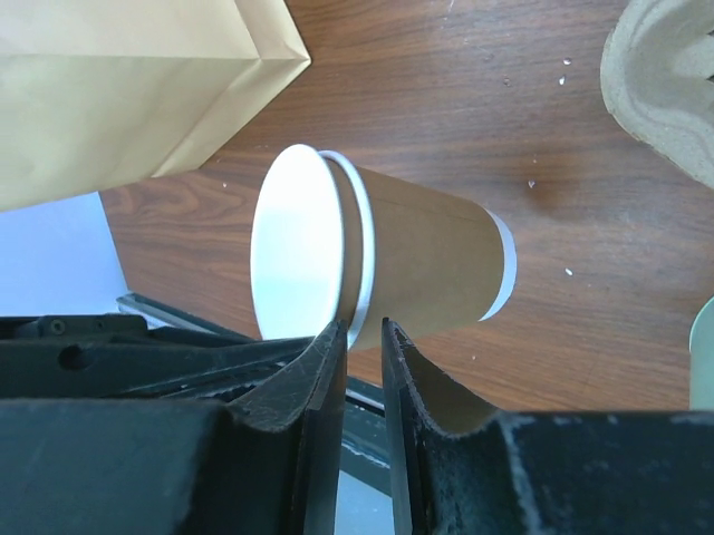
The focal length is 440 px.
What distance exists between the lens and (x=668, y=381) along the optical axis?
0.936 ft

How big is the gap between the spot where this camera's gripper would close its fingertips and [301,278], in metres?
0.040

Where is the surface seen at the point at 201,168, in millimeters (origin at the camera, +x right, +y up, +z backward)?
(-183, 117, -486)

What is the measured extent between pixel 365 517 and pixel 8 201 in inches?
19.72

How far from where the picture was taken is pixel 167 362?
0.464ft

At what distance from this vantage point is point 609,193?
26.5 centimetres

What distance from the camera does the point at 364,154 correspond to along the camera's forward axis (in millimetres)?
356

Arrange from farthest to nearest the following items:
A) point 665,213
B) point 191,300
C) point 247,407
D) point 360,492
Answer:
point 191,300 → point 360,492 → point 665,213 → point 247,407

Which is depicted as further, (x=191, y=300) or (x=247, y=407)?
(x=191, y=300)

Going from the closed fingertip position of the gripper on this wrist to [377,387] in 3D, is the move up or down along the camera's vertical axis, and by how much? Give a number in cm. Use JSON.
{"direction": "down", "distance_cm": 9.9}

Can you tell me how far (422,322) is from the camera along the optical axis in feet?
0.597

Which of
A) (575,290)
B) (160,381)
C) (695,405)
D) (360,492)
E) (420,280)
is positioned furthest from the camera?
(360,492)

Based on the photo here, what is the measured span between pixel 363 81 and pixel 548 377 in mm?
267

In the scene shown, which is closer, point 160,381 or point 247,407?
point 247,407

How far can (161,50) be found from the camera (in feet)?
0.836

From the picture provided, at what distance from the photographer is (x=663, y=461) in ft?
0.103

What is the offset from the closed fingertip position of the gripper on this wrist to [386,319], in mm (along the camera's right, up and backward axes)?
(8, 3, 0)

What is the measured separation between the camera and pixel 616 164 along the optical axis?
0.257 meters

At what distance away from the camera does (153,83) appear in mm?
275

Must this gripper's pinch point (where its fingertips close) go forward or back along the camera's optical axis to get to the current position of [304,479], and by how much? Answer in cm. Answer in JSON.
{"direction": "back", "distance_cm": 9.4}

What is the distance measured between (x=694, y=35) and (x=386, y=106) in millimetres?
192

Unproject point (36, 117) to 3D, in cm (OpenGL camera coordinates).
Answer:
(-19.2, 9.1, -25.2)

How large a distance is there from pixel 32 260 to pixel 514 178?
67.7 cm

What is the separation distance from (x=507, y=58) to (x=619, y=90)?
0.108 meters

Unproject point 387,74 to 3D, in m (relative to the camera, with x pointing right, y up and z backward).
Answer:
(0.016, 0.146, -0.319)

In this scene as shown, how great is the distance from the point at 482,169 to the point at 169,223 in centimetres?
42.9

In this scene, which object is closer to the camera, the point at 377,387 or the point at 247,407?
the point at 247,407
